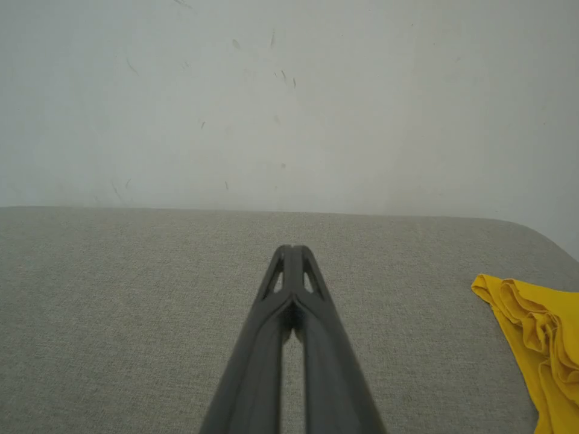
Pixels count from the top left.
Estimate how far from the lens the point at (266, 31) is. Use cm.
Approx. 49.0 centimeters.

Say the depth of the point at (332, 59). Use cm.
Approx. 49.9 centimeters.

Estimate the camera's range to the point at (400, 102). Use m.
Approx. 0.519 meters.

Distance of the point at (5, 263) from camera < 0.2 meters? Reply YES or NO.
NO.

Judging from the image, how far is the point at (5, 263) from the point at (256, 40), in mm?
Approx. 487 millimeters.

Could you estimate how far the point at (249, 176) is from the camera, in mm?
Approx. 624 millimeters.

